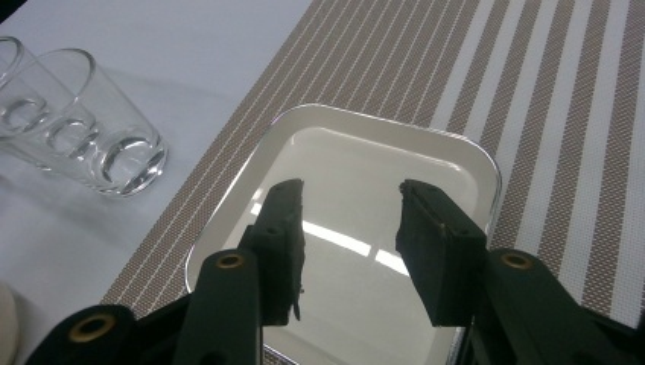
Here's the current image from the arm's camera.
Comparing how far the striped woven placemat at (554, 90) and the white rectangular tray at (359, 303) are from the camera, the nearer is the white rectangular tray.
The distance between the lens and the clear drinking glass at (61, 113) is 7.1 inches.
